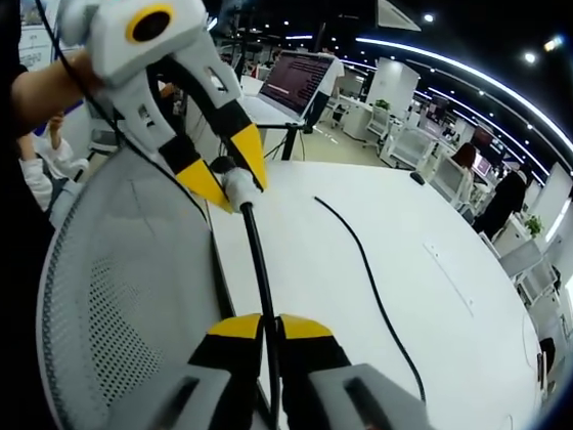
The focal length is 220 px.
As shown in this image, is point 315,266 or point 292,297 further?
point 315,266

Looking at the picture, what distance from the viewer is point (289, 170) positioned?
2.232 feet

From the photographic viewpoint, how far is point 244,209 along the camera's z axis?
0.13 metres

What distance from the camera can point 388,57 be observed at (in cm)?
447.8

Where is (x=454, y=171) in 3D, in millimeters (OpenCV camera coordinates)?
(1796, -469, 1746)

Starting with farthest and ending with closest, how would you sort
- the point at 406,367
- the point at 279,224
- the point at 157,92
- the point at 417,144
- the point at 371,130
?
the point at 371,130 > the point at 417,144 > the point at 279,224 > the point at 406,367 > the point at 157,92

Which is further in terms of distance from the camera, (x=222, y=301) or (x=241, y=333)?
(x=222, y=301)

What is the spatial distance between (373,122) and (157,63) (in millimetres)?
4710

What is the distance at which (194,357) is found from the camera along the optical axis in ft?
0.19

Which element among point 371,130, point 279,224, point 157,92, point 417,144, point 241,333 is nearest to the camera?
point 241,333

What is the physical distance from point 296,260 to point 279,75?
2.299 feet

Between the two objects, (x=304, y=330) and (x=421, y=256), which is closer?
(x=304, y=330)

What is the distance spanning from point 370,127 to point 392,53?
2948mm

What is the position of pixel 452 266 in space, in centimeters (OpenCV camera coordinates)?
(53.1, 15.8, 52.1)

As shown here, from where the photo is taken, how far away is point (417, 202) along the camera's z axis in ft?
2.61

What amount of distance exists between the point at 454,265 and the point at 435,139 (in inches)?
129.83

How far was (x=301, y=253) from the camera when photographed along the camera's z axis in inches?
16.60

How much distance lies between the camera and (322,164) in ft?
2.59

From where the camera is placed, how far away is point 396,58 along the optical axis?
4.34 meters

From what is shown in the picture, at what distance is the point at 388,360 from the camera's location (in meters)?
0.27

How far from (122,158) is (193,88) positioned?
124mm

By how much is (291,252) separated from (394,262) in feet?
0.86

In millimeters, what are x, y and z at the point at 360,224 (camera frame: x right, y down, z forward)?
(197, 25, 549)
